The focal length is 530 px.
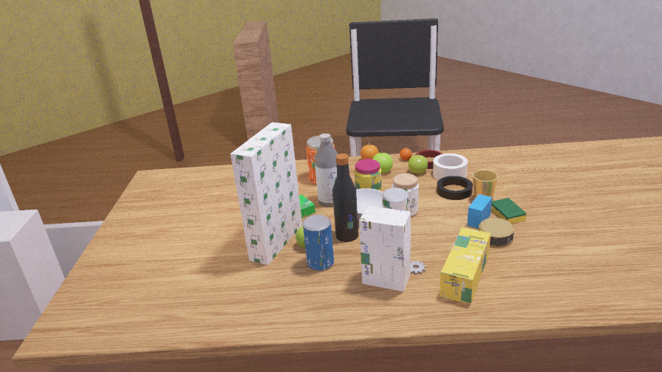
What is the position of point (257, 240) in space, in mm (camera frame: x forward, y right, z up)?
(1281, -176, -130)

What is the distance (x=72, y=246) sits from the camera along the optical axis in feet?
7.241

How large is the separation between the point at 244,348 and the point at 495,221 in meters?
0.689

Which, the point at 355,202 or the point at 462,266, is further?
the point at 355,202

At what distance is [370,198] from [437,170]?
244mm

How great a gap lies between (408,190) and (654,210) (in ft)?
2.122

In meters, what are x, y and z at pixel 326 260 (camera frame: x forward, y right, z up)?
(1.261, -0.010, -0.176)

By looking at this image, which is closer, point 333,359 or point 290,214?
point 290,214

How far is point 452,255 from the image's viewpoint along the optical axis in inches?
46.58

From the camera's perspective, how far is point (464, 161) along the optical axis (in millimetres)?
1615

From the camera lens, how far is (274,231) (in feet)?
4.303

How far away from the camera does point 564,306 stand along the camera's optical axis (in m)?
1.114

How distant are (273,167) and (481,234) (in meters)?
0.512

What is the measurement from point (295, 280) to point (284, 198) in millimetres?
211

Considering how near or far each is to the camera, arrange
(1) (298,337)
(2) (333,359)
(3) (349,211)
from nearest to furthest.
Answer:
(1) (298,337), (3) (349,211), (2) (333,359)

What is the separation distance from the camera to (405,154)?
1.729 metres

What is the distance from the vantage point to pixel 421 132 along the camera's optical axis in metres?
2.364

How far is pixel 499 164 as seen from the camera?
1681mm

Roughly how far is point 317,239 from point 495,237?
436 mm

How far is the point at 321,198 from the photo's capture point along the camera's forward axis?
152.4 centimetres

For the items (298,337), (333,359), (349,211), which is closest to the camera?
(298,337)

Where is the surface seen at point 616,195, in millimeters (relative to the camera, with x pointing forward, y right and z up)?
(1479, 792, -26)

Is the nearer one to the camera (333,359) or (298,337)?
(298,337)
